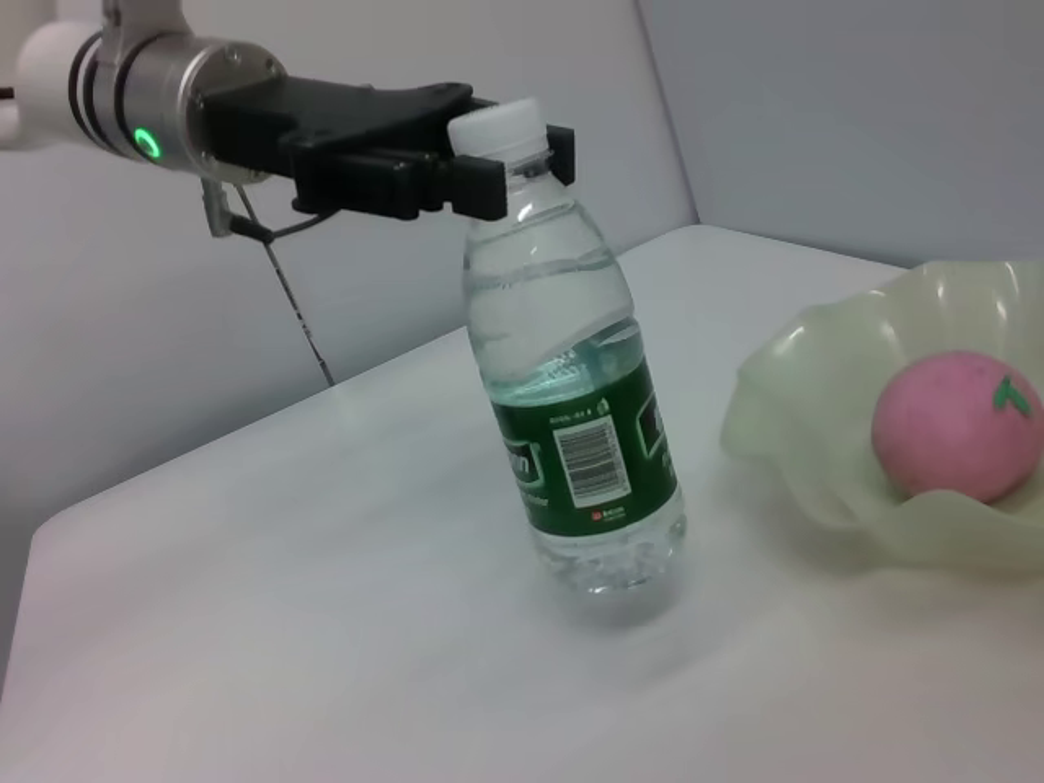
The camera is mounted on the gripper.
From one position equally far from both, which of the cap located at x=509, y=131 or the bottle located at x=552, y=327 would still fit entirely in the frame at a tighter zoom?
the cap
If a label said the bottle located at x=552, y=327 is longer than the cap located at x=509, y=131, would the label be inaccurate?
no
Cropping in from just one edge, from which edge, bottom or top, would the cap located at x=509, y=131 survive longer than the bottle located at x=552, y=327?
bottom
